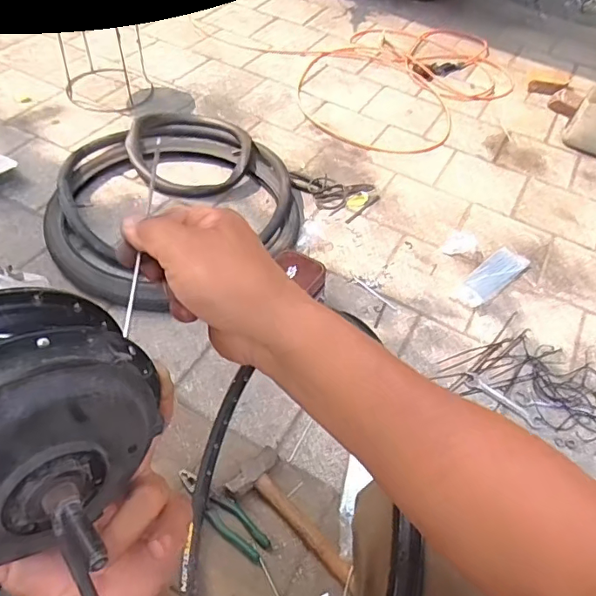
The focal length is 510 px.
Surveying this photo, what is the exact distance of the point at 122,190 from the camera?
138.0 centimetres

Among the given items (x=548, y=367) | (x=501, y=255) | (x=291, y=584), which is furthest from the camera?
(x=501, y=255)

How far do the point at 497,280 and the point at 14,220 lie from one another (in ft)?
3.94

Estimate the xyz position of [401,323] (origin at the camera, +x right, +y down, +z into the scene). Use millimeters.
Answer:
(243, 60, 1199)

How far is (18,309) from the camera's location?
0.892ft

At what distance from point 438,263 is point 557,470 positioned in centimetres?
106.2

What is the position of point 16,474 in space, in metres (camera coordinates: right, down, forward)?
(-0.133, 0.083, 0.240)

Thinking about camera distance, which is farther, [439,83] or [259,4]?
[259,4]

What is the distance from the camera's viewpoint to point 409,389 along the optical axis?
0.30m

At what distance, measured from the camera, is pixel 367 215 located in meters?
1.42

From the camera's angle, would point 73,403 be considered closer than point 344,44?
Yes

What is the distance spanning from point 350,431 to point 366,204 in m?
1.18

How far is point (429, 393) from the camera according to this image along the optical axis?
30.2cm

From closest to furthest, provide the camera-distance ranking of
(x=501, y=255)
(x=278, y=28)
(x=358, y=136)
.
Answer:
(x=501, y=255) → (x=358, y=136) → (x=278, y=28)

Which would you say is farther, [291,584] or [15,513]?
[291,584]

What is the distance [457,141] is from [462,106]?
20.7 cm

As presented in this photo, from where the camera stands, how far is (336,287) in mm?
1238

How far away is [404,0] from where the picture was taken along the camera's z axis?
2.20m

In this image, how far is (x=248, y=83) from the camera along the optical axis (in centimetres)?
175.2

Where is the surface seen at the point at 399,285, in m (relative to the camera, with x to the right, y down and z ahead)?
(0.253, -0.032, 1.273)

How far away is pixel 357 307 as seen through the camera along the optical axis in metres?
1.21

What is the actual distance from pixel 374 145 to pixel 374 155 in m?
0.05

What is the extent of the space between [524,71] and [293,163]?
3.411ft
